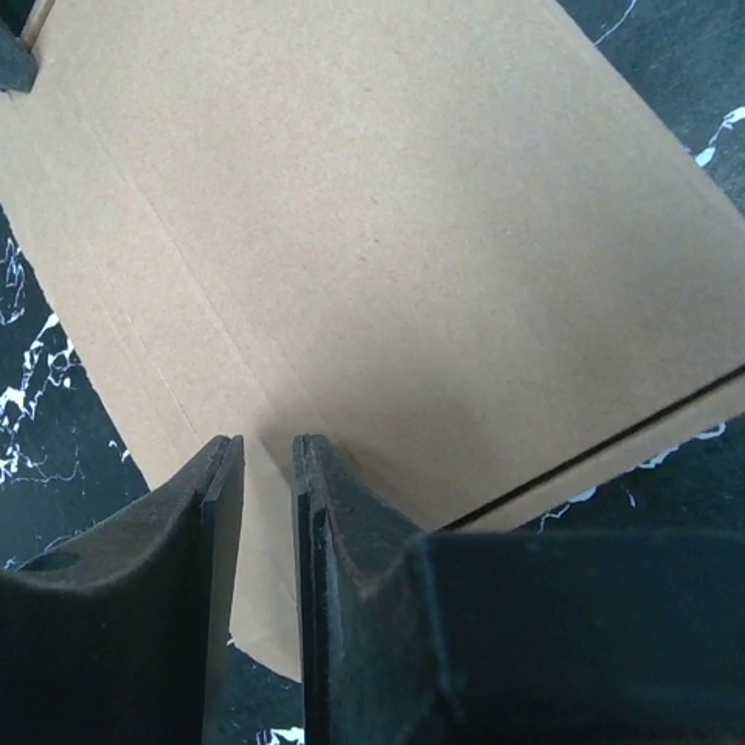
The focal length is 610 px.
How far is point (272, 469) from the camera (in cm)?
16.1
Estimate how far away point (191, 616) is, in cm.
9.8
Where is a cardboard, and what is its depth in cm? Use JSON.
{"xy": [398, 228], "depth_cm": 13.7}
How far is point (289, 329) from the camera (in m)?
0.153
